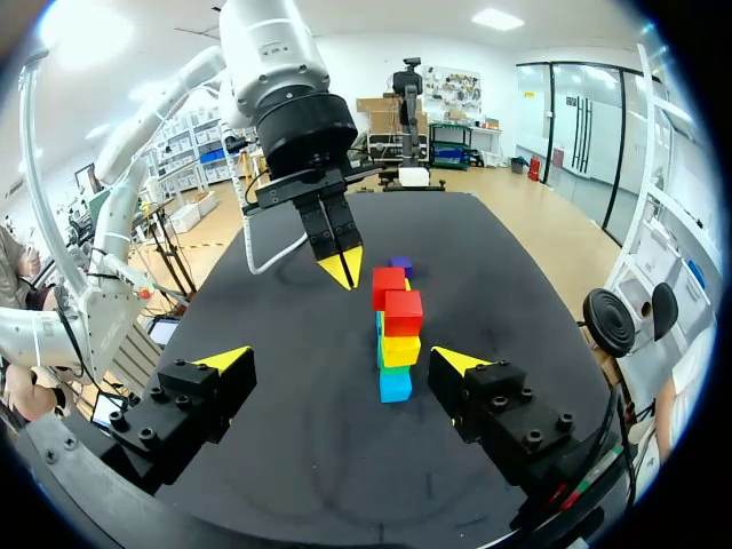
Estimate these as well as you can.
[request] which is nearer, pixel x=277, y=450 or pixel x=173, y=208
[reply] Pixel x=277, y=450.
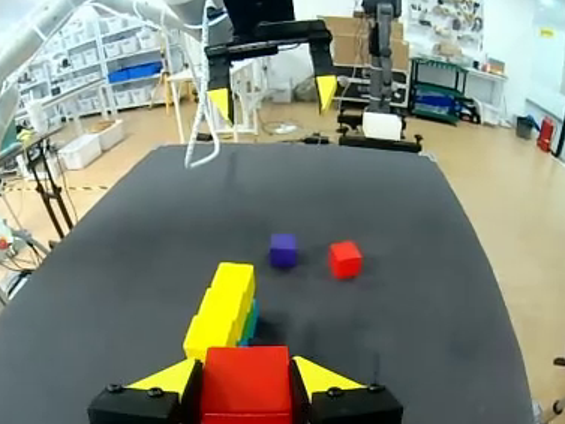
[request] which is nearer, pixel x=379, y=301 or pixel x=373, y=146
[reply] Pixel x=379, y=301.
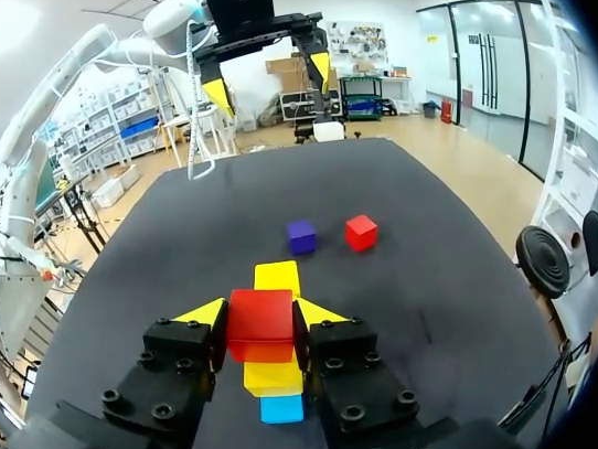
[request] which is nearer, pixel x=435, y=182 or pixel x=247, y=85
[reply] Pixel x=435, y=182.
